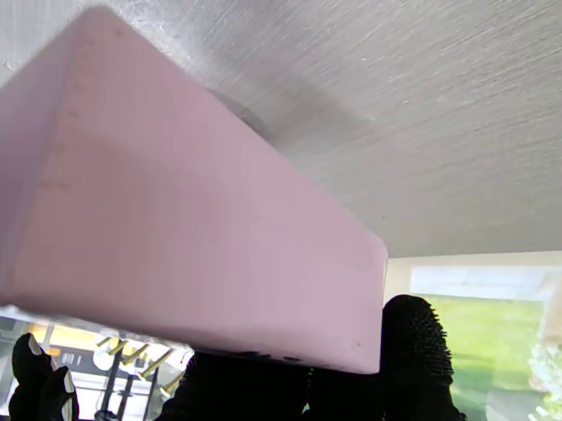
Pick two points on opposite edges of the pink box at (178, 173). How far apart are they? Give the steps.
Physical size ~ 4.0 cm
Edge pixels: (147, 334), (197, 83)
Size in the image = sqrt((197 - 147)**2 + (334 - 83)**2) = 256 px
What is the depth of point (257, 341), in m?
0.071
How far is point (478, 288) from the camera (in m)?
0.482
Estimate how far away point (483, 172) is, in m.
0.266
